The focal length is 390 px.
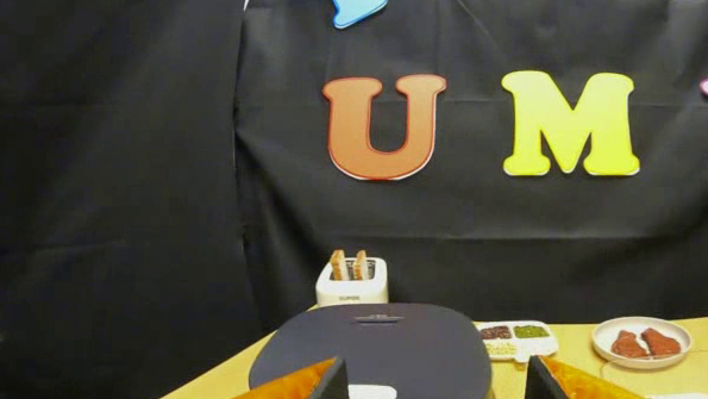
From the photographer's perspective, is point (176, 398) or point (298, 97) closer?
point (176, 398)

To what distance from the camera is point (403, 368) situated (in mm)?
281

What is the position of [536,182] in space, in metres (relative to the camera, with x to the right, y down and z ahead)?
(0.429, -0.047, 0.826)

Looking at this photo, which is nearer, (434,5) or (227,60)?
(434,5)

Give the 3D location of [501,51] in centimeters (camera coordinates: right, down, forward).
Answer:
(35.0, -42.9, 83.8)

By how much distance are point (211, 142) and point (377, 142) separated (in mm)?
449

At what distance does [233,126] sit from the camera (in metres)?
1.02

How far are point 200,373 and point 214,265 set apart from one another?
346mm

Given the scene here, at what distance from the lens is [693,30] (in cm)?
60.0

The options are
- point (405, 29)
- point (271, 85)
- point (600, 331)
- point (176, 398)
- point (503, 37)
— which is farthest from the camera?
point (271, 85)

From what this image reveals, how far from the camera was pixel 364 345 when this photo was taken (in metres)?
0.33

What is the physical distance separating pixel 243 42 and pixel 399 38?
1.520 feet

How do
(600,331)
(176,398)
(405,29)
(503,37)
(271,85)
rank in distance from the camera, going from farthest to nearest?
(271,85) > (405,29) > (503,37) > (600,331) > (176,398)

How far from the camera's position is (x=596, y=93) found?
75.6 cm

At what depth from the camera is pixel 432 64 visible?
0.90 m

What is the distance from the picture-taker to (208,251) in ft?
3.15

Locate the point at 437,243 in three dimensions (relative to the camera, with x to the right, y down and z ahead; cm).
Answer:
(20.0, 12.2, 90.2)

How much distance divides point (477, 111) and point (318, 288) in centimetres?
60.0

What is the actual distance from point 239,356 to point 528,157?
2.618ft

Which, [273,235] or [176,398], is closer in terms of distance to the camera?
[176,398]

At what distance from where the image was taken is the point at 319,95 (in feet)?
3.20

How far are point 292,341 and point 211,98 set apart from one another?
0.83m

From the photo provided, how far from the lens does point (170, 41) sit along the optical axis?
0.83m
